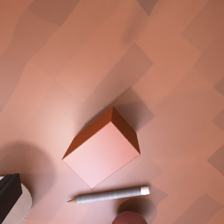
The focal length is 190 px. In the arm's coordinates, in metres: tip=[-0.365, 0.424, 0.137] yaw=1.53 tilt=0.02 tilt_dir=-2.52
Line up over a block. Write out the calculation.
Block: pixel (102, 148)
Going straight down, the gripper lands at: (127, 106)
Error right in the image ≈ -0.022 m
Error up in the image ≈ -0.025 m
Image right, in the arm's axes = (cos(yaw), sin(yaw)) = (cos(1.53), sin(1.53)) = (0.041, 0.999)
Image up, in the arm's axes = (-sin(yaw), cos(yaw)) = (-0.999, 0.041)
Move = error right × image right + error up × image up = -0.022 × (0.041, 0.999) + (-0.025) × (-0.999, 0.041) = (0.024, -0.023) m
New position = tip + move = (-0.365, 0.424) + (0.024, -0.023) = (-0.341, 0.401) m
Distance to move = √(0.024² + (-0.023)²) = 0.033 m
Already lined up (within 0.02 m)? 0.033 ≥ 0.02, so no
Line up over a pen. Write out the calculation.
Pen: pixel (110, 195)
Going straight down, the gripper lands at: (127, 106)
Error right in the image ≈ -0.017 m
Error up in the image ≈ -0.108 m
Image right, in the arm's axes = (cos(yaw), sin(yaw)) = (cos(1.53), sin(1.53)) = (0.041, 0.999)
Image up, in the arm's axes = (-sin(yaw), cos(yaw)) = (-0.999, 0.041)
Move = error right × image right + error up × image up = -0.017 × (0.041, 0.999) + (-0.108) × (-0.999, 0.041) = (0.107, -0.021) m
New position = tip + move = (-0.365, 0.424) + (0.107, -0.021) = (-0.258, 0.403) m
Distance to move = √(0.107² + (-0.021)²) = 0.109 m
Already lined up (within 0.02 m)? 0.109 ≥ 0.02, so no
